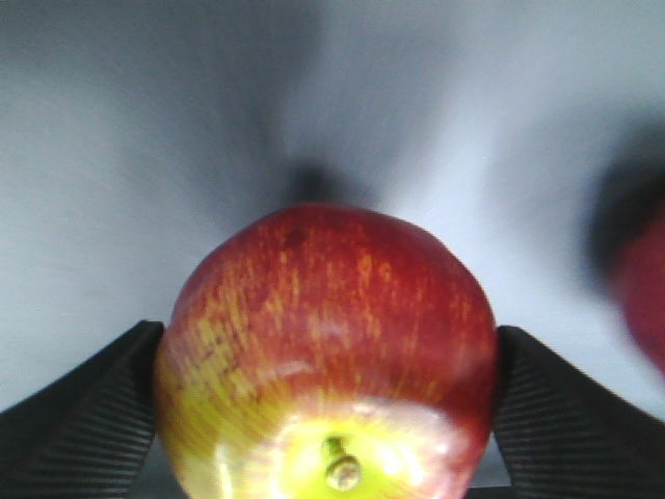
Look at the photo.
The estimated depth of the apple at <324, 313> from the camera is 9.4 centimetres.
The z-distance from the camera to the point at <67, 200> is 19.1 centimetres.
The 3D distance between the apple at <324, 313> and the point at <476, 207> comes to 12.6 centimetres.
The extra depth of the point at <491, 450> over the point at <372, 24> is 7.5 centimetres.
The point at <121, 316> lies at roughly 21.2 centimetres from the camera.
Looking through the camera, the point at <476, 207> is about 20.3 centimetres away.
The scene depth at the point at <553, 59> is 18.2 centimetres.
